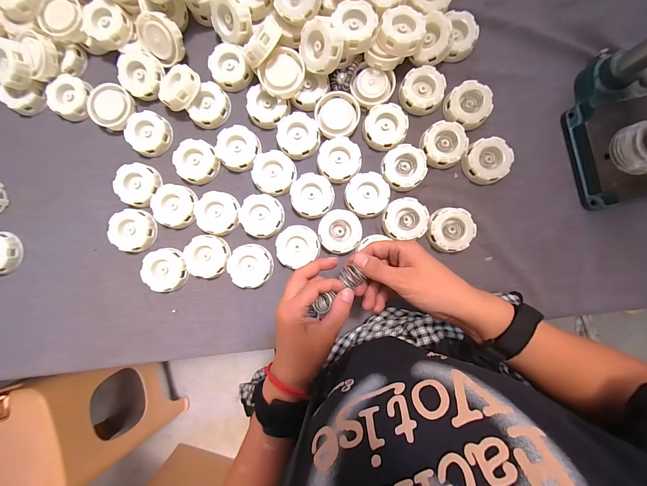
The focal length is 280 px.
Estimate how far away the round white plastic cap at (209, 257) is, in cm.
41.0
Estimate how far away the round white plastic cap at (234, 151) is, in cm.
41.4
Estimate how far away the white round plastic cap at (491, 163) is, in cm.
39.7
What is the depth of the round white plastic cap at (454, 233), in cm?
39.7
